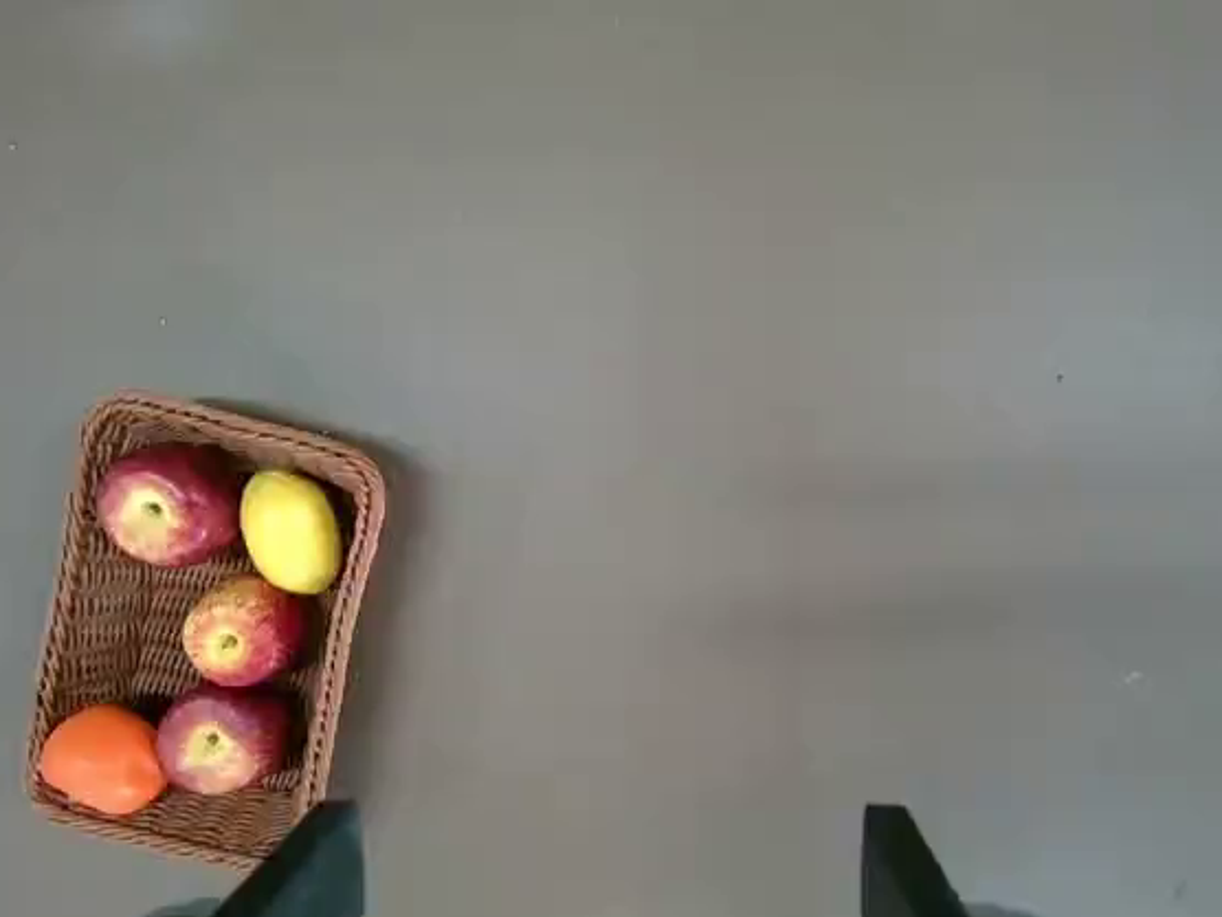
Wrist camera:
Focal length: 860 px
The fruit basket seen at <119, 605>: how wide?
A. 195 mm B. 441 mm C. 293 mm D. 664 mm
A
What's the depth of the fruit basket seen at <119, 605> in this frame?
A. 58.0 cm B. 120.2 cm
A
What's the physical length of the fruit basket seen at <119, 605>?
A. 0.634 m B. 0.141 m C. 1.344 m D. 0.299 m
D
